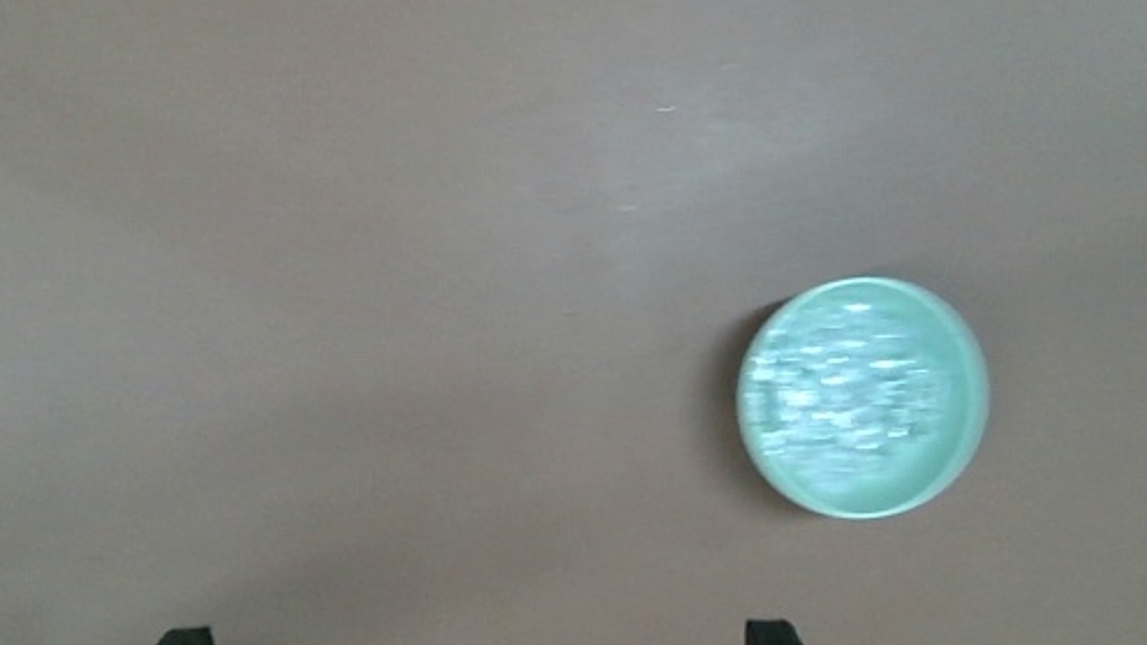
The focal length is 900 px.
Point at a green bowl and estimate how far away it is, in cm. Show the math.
Pixel: (863, 384)
Edge pixels: (738, 397), (986, 397)
Apparent span = 986 − 738 = 248 px
Physical span ≈ 13.8 cm
Depth = focal length × physical span / apparent span = 900 × 13.8 / 248 = 50.1 cm
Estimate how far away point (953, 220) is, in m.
0.545
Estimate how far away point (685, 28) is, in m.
0.534
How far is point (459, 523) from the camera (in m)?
0.541
